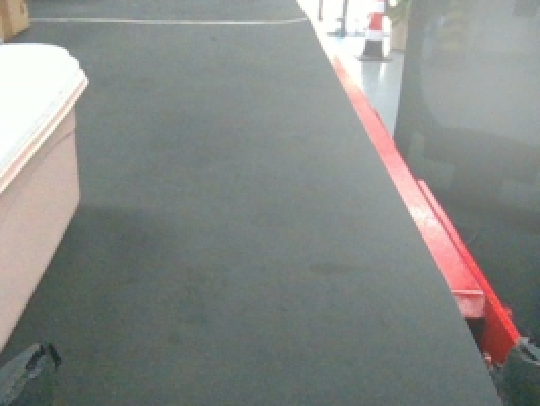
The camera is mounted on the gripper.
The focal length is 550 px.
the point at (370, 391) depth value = 38.4 centimeters
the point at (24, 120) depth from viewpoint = 37.4 centimeters
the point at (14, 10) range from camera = 130.2 centimeters
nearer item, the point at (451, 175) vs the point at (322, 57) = the point at (322, 57)
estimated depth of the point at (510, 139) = 132.5 centimeters
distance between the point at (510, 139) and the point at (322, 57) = 49.0 centimeters
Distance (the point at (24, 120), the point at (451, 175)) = 121.3 centimeters
